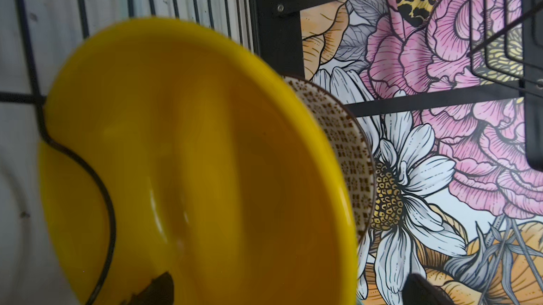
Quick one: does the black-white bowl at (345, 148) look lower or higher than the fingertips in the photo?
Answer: Higher
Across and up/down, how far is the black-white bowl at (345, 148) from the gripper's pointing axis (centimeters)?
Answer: Right 3 cm, up 3 cm
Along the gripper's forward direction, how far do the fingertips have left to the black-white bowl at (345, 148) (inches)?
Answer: 2 in
